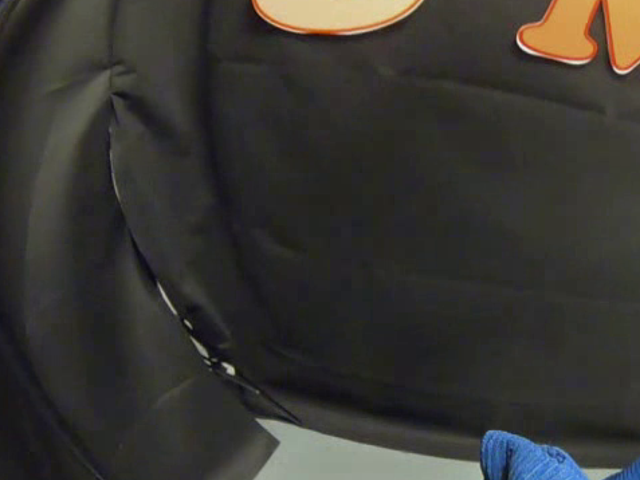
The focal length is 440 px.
checking depth order, point (613, 272) or point (269, 477) nearer the camera?
A) point (613, 272) B) point (269, 477)
A
How far into the scene is point (518, 373), counting from the camera?
A) 0.213 m B) 0.525 m C) 0.823 m D) 0.334 m
C
Which one is more in the foreground, point (556, 221) or point (235, 418)?
A) point (235, 418) B) point (556, 221)
B
Where along the depth axis is point (356, 445), counting from the camera?
A) 1.040 m B) 1.971 m
A
Taking depth into account, what's the distance between point (269, 477) and point (613, 272)?
A) 0.984 m B) 0.611 m
A
